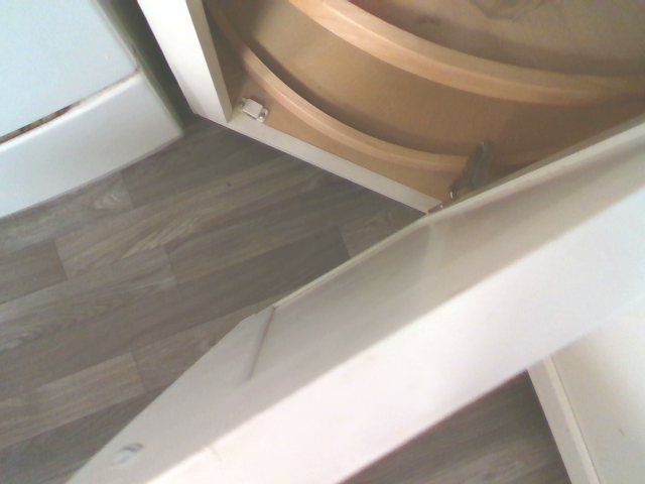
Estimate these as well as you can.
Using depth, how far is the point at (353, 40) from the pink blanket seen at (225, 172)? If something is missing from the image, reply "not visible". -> not visible
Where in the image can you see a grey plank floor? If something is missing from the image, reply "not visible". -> (132, 304)
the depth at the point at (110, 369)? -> about 90.7 cm
